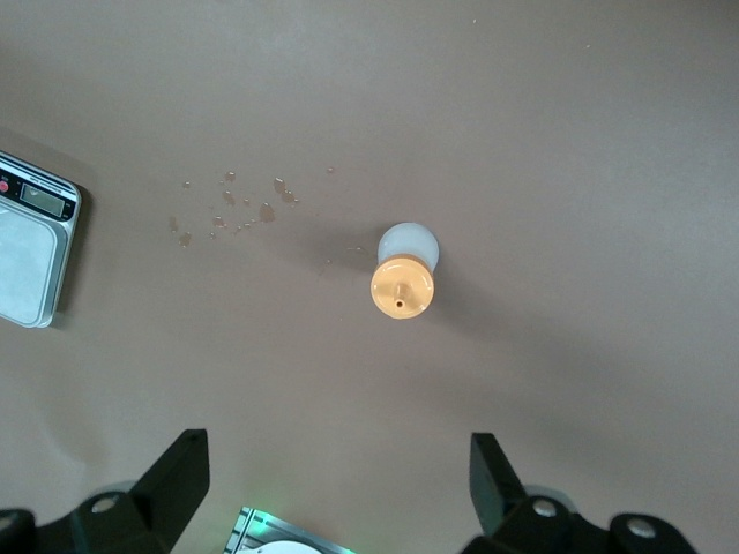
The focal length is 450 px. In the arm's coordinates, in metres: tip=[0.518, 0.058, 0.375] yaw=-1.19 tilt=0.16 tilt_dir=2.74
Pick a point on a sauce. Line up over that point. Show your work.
Sauce: at (403, 276)
Going straight down, the gripper lands at: (386, 290)
Gap right in the picture ≈ 0.014 m
Gap up in the picture ≈ 0.012 m
Picture right, in the arm's axes = (cos(yaw), sin(yaw)) = (cos(-1.19), sin(-1.19)) = (0.372, -0.928)
Picture up, in the arm's axes = (-sin(yaw), cos(yaw)) = (0.928, 0.372)
Move = gap right * picture right + gap up * picture up = 0.014 * (0.372, -0.928) + 0.012 * (0.928, 0.372) = (0.016, -0.009) m
New position = tip + move = (0.518, 0.058) + (0.016, -0.009) = (0.534, 0.049) m
Distance to move = sqrt(0.016^2 + (-0.009)^2) = 0.018 m
Already lined up (within 0.02 m)? 0.018 < 0.02, so yes
